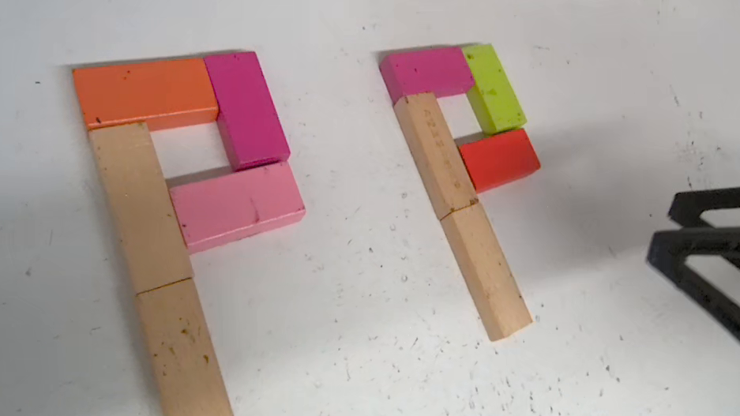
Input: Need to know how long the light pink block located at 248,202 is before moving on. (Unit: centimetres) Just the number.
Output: 5.9
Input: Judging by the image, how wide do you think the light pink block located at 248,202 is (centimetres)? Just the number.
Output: 3.1
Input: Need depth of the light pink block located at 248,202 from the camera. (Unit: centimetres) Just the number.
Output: 26.4
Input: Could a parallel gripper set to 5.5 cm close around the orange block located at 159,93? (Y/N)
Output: Y
